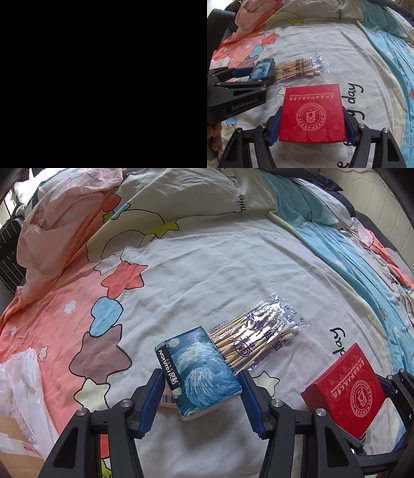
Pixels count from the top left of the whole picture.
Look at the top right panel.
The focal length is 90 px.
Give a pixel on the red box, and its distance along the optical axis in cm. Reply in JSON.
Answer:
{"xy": [312, 112], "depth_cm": 9.3}

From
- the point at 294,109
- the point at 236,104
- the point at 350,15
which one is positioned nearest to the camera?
the point at 236,104

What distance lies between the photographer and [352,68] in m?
0.181

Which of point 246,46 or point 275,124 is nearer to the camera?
point 275,124

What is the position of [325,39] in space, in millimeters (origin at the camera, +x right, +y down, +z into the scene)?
(43, -129, 239)

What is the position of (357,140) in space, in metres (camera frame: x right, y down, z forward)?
(0.040, 0.048, 0.058)

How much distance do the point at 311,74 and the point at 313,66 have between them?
0.017 meters

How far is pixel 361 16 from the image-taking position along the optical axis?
26.7 centimetres

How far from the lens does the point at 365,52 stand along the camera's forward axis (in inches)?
7.73

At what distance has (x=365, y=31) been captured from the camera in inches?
9.42

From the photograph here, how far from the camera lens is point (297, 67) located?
183mm

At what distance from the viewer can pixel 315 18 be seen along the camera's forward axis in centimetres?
30.8

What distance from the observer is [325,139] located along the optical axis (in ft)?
0.242

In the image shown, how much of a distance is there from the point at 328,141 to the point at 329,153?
0.218 feet

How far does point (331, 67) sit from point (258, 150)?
0.604 feet

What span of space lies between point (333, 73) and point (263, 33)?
366 mm

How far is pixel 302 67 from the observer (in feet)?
0.591

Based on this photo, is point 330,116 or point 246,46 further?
point 246,46
